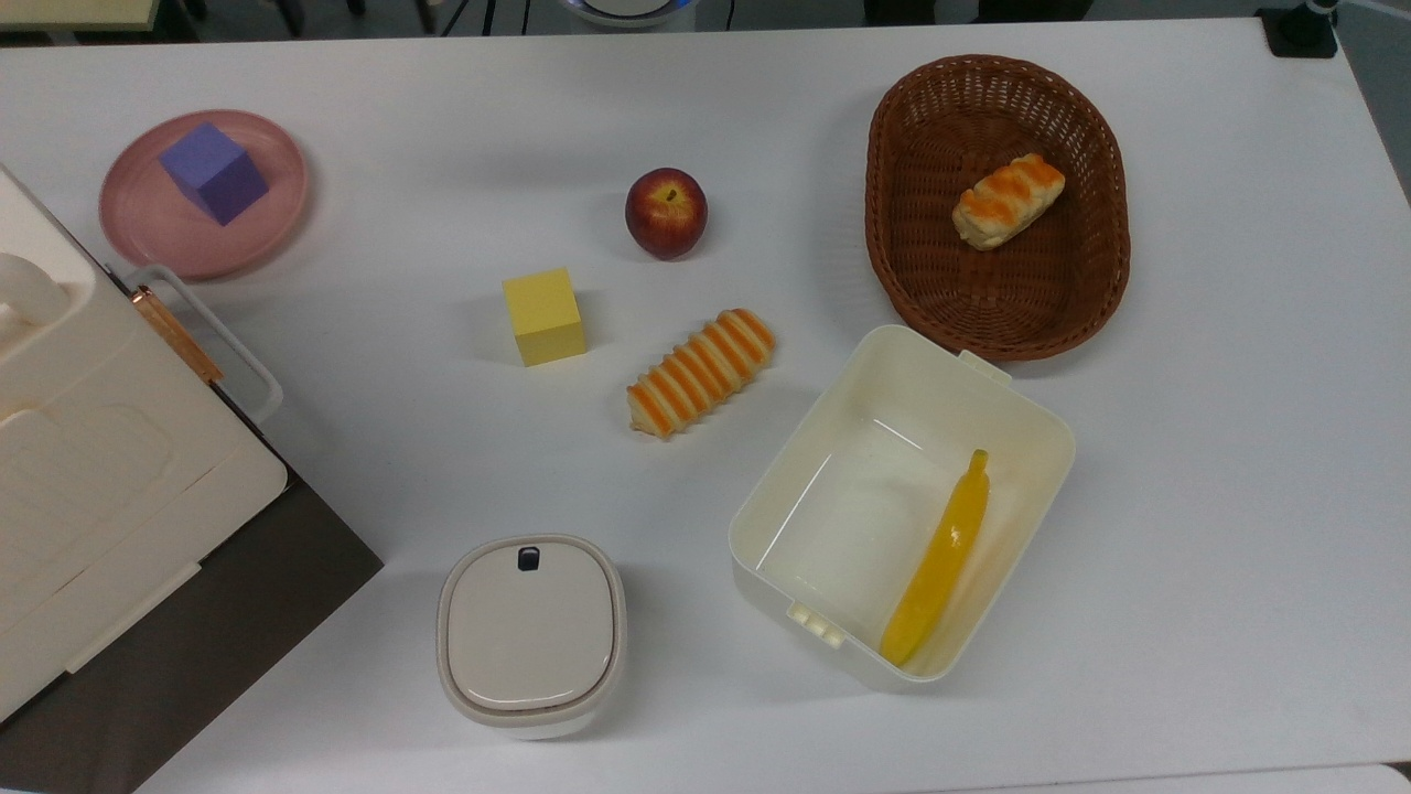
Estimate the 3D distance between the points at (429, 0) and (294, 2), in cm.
9.5
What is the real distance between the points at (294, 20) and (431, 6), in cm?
9.5
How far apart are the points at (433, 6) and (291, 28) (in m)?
0.101
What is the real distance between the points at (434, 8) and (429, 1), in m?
0.007
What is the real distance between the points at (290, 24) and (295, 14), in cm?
0.8
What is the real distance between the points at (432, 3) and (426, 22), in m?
0.015
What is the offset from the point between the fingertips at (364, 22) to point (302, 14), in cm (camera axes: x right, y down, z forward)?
-4.2, -0.4, -0.3
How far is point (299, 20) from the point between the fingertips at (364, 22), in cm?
4.3
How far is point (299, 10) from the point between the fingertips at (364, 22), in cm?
4.3
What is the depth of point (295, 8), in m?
0.674
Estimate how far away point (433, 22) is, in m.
0.684
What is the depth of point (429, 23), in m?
0.680
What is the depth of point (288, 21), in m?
0.671
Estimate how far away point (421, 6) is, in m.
0.663
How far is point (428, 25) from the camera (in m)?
0.681
